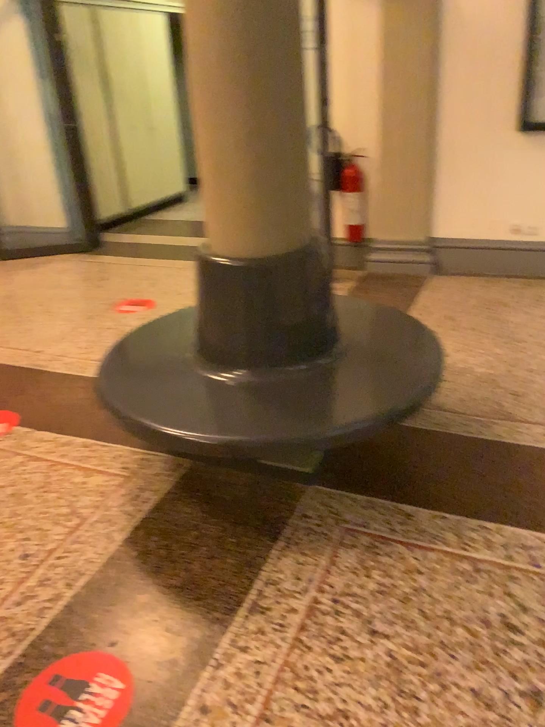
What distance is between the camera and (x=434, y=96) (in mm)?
4148

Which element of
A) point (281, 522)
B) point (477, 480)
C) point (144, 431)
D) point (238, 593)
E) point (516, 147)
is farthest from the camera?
point (516, 147)

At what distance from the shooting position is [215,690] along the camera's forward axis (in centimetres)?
156

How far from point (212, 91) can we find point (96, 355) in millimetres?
2062

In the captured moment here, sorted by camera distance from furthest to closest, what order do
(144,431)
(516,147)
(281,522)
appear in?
(516,147) > (281,522) > (144,431)

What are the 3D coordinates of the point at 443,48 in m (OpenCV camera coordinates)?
(1.15, -2.05, 4.03)

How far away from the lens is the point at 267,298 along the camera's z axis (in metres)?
2.08

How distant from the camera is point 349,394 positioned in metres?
2.04

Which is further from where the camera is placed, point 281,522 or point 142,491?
point 142,491

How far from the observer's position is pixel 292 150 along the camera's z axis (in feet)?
6.39

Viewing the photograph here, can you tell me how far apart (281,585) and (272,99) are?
59.4 inches

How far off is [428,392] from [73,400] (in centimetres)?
187

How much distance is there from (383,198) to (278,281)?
2823mm

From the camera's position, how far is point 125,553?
2.04 metres

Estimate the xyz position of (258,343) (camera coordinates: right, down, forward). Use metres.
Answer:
(-0.05, -0.04, 2.15)

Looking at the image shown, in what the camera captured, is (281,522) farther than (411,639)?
Yes

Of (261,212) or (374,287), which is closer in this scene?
(261,212)

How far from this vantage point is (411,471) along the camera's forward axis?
2.34 meters

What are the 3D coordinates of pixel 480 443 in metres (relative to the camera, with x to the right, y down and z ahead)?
(0.86, 0.36, 2.49)

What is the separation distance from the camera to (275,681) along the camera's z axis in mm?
1570

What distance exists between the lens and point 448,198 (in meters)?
4.41

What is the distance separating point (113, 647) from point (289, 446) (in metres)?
0.75

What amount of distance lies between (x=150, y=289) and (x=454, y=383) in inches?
101
